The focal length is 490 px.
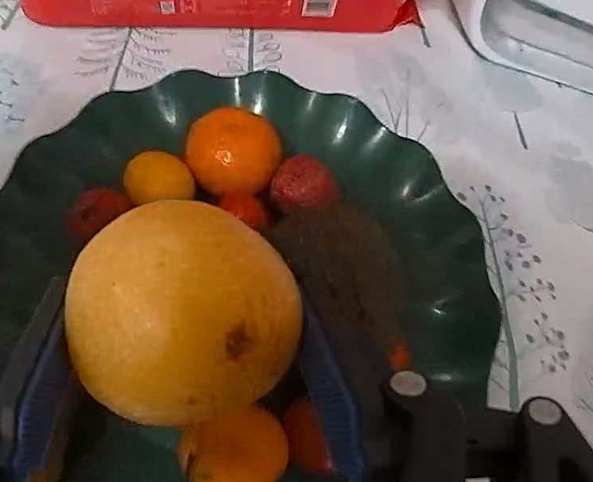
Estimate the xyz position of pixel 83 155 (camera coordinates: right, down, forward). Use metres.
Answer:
(-0.106, -0.041, 0.225)

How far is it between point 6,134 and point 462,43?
0.33 m

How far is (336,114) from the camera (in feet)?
0.83

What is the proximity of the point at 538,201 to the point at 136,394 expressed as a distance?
26.8 centimetres

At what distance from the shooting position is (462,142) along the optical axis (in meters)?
0.29

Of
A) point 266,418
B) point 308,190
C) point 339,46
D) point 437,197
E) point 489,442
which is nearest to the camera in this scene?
point 489,442

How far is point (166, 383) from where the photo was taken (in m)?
0.09

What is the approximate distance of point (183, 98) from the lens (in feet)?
0.80

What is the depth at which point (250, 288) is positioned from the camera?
9.3 cm

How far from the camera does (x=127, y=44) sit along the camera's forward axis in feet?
0.95

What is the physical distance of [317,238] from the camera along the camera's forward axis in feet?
0.57

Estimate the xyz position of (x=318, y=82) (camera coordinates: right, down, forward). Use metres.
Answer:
(0.016, -0.098, 0.296)

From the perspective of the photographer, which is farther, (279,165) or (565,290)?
(565,290)

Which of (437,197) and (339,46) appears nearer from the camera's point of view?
(437,197)

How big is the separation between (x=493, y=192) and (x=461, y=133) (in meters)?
0.04

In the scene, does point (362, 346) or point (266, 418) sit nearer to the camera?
point (362, 346)

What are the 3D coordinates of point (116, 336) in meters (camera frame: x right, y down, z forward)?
(-0.033, 0.019, 0.088)

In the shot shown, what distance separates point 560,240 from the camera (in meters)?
0.27

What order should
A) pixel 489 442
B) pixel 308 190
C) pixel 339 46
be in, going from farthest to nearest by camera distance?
1. pixel 339 46
2. pixel 308 190
3. pixel 489 442

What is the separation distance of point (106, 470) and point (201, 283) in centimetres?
13.1

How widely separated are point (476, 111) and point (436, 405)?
27.0cm

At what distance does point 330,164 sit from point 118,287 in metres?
0.18

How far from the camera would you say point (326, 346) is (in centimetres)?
9.6
